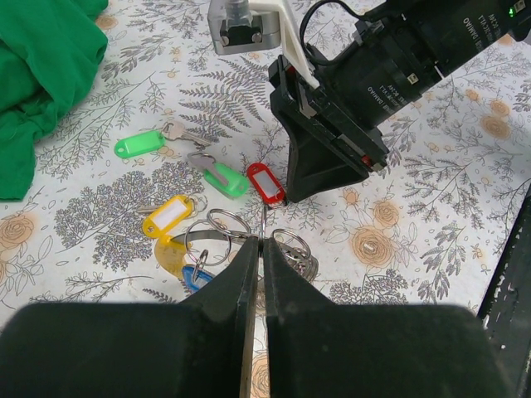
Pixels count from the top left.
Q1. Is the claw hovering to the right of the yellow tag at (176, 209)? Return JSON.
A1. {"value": true}

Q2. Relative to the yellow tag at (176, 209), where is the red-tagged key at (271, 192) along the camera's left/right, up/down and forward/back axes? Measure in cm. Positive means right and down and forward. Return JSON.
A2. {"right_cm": 8.4, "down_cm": -1.5, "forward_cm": 2.4}

